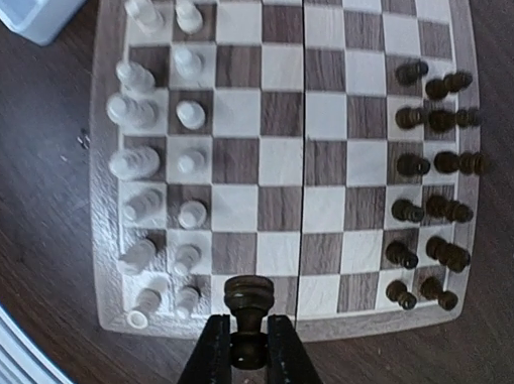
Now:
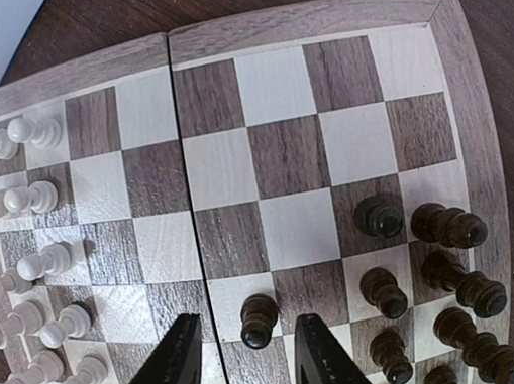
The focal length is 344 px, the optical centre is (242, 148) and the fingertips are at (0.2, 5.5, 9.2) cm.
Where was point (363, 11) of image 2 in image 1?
out of view
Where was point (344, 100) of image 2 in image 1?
[397, 12]
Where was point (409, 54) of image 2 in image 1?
out of view
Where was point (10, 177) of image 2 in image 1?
[156, 7]
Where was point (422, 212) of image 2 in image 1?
[432, 83]
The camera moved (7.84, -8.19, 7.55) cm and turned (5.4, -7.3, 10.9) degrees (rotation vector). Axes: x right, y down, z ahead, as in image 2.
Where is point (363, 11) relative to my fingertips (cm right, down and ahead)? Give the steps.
Match in image 1: out of view, so can't triangulate
Estimated depth ≈ 13.9 cm
Right of the camera ≈ 5.4 cm
Down from the camera ≈ -6.2 cm
Offset = (right, down, depth) − fingertips = (5.4, -6.2, 13.9) − (0.2, 5.5, 9.2) = (5.2, -11.7, 4.7) cm
Between the fingers? no
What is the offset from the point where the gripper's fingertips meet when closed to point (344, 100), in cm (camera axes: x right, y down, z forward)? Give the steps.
Match in image 1: (397, 12)
Lens distortion: too large to triangulate
Estimated depth ≈ 13.8 cm
Right of the camera ≈ 4.3 cm
Down from the camera ≈ -2.0 cm
Offset = (right, down, depth) − fingertips = (4.3, -2.0, 13.8) − (0.2, 5.5, 9.2) = (4.1, -7.5, 4.6) cm
Between the fingers? no
